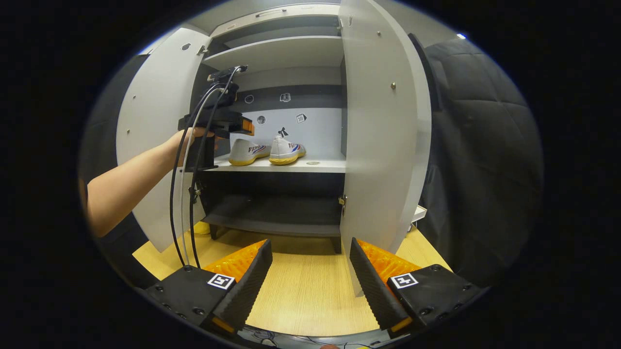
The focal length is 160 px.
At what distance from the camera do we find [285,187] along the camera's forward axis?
63.6cm

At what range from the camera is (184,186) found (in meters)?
0.347

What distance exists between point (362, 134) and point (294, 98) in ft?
1.446

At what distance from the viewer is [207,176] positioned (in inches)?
18.29

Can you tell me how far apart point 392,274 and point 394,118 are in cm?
14.8

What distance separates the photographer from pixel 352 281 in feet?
1.028

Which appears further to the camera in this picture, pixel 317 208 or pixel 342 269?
pixel 317 208

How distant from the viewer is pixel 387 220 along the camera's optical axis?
14.2 cm

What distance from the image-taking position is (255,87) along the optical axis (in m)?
0.519

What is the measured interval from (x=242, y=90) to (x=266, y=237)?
69.3cm

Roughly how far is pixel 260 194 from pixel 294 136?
12.33 inches

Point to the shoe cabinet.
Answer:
[291,53]

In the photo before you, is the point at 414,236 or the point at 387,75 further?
the point at 414,236

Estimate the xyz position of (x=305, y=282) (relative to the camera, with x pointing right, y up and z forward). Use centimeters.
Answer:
(-1.8, -31.2, 32.0)

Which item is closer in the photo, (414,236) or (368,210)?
(368,210)

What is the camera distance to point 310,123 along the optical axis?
0.575m

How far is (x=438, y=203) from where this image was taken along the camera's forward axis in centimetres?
71.2

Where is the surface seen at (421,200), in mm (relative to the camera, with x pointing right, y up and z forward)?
(757, -174, 870)
